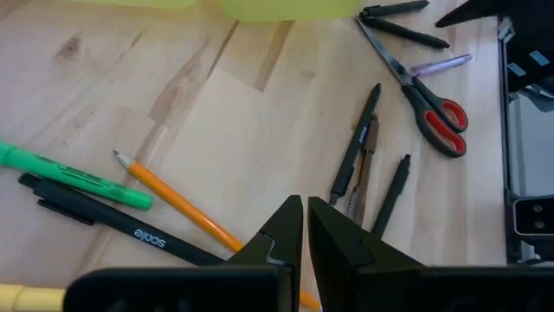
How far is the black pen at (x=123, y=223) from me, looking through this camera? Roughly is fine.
Close to 160 millimetres.
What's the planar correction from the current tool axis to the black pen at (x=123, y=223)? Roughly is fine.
Correction is 100 millimetres left and 34 millimetres down.
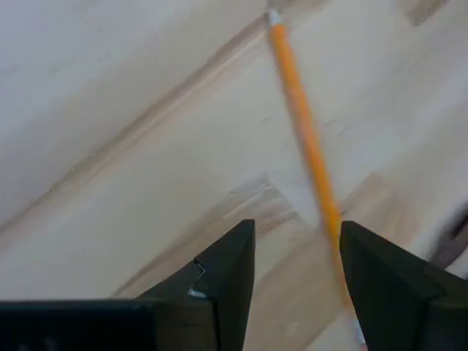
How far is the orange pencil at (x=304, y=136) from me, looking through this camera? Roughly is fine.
Close to 169 millimetres.
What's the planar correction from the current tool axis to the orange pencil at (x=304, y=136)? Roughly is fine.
Correction is 8 millimetres right and 19 millimetres up.
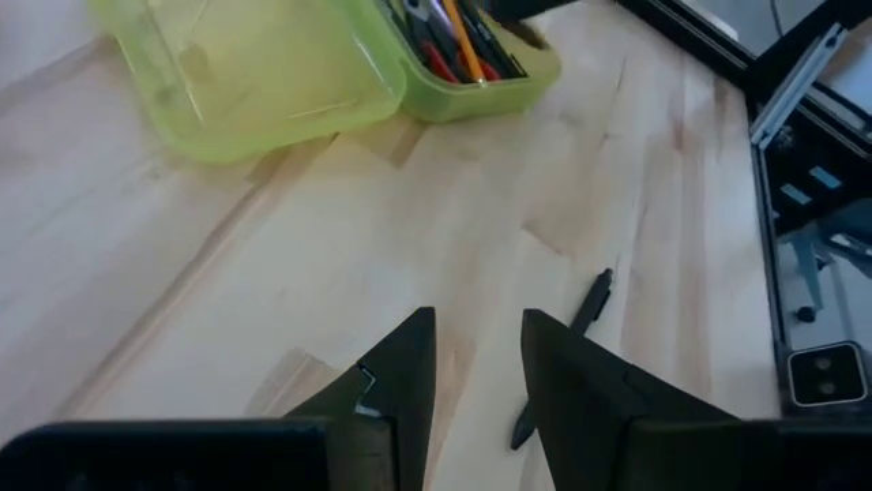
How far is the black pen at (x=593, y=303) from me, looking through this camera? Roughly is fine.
Close to 284 millimetres.
